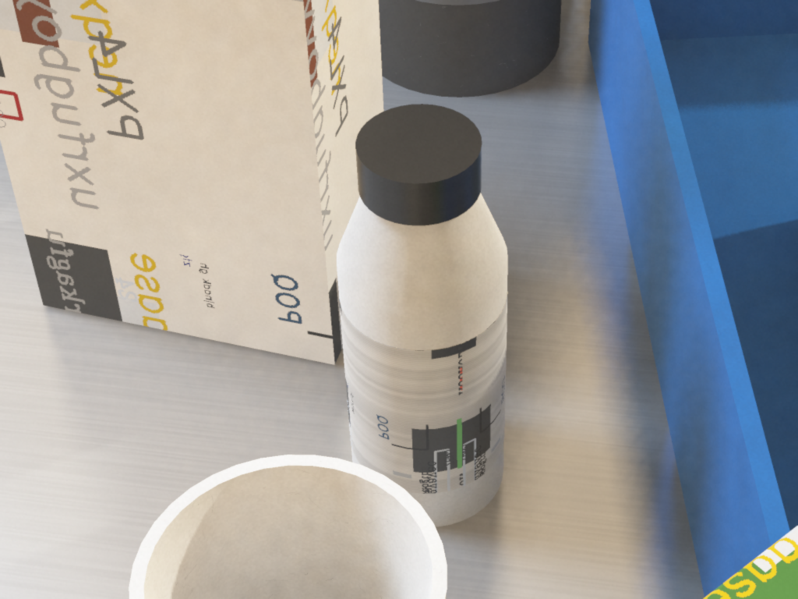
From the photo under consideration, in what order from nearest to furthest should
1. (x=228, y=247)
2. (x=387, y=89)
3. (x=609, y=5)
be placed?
(x=228, y=247) < (x=609, y=5) < (x=387, y=89)

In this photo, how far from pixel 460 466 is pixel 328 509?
0.267 ft

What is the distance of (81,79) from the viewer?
0.445 metres

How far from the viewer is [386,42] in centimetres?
58.8

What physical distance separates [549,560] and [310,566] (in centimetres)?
9.3

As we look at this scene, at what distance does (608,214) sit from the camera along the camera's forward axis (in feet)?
1.778

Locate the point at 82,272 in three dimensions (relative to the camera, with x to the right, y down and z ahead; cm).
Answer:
(-9.8, -0.8, 50.1)

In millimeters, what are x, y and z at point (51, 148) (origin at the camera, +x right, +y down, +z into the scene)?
(-100, -44, 467)

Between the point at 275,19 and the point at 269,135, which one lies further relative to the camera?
the point at 269,135

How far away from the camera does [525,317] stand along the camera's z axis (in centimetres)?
50.9

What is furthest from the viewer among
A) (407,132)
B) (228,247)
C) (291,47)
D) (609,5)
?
(609,5)

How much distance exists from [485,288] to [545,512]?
0.284ft

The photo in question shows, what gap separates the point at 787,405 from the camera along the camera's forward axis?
0.474 meters

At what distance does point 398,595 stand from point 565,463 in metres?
0.116

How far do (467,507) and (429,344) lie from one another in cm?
6.9

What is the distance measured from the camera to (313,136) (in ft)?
1.422

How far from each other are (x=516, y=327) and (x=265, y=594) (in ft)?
0.518

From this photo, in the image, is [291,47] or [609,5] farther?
[609,5]

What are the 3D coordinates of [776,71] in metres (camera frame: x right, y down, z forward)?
(0.138, -0.083, 0.591)

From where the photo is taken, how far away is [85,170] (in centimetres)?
46.9

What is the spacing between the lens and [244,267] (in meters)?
0.477

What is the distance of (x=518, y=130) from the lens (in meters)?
0.576
